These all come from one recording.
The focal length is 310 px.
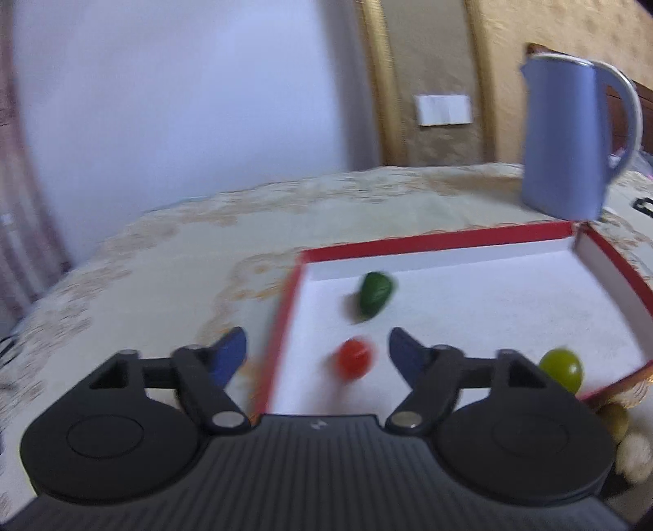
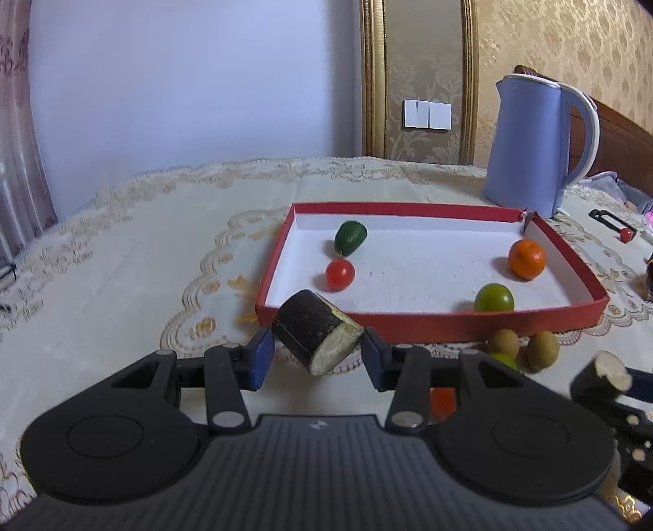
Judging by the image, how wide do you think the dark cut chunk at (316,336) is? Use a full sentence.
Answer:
The true width of the dark cut chunk at (316,336) is 4.0 centimetres.
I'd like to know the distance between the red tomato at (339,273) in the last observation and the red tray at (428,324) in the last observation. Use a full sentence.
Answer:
In the real scene, the red tomato at (339,273) in the last observation and the red tray at (428,324) in the last observation are separated by 9.1 centimetres, point to point.
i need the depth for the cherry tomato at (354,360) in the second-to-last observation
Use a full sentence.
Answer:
The camera sees the cherry tomato at (354,360) in the second-to-last observation at a depth of 19.2 centimetres.
